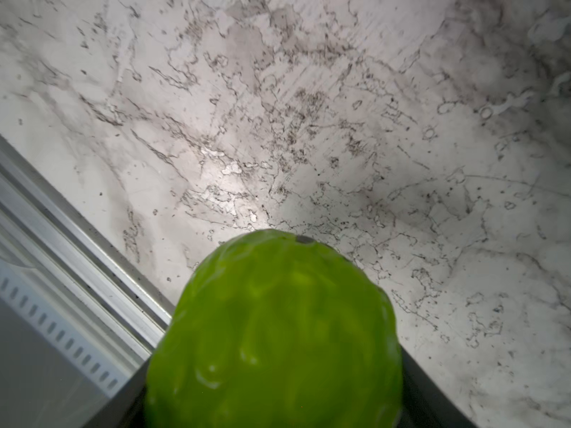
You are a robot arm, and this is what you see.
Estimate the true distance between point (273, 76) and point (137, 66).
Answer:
8.6 cm
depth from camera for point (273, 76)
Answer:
13.5 cm
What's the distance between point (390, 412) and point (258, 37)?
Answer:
16.1 cm
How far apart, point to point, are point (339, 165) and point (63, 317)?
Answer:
27.2 cm
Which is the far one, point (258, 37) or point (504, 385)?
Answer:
Point (504, 385)
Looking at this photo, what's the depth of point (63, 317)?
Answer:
21.9 cm
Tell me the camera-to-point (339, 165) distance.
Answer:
14.2 cm
